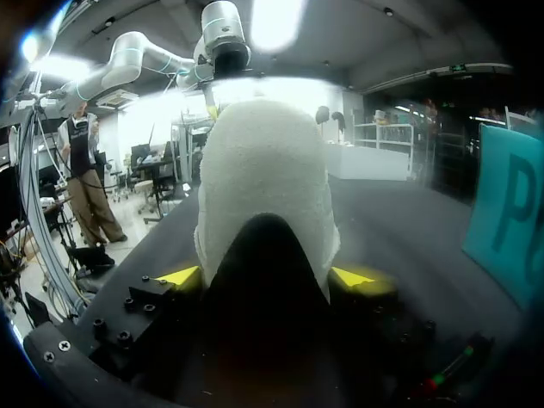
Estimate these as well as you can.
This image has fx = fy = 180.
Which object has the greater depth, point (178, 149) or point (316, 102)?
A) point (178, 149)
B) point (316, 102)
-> B) point (316, 102)
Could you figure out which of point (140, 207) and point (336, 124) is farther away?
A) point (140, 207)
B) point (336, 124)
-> B) point (336, 124)
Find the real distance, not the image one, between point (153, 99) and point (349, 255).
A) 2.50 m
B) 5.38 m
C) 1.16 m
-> B) 5.38 m
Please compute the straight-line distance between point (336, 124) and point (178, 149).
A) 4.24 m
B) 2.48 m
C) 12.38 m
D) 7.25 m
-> A) 4.24 m
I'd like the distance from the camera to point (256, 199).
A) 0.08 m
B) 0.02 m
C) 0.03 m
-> A) 0.08 m
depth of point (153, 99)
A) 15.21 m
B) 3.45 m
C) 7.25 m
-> B) 3.45 m
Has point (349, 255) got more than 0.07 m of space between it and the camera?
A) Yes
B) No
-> A) Yes
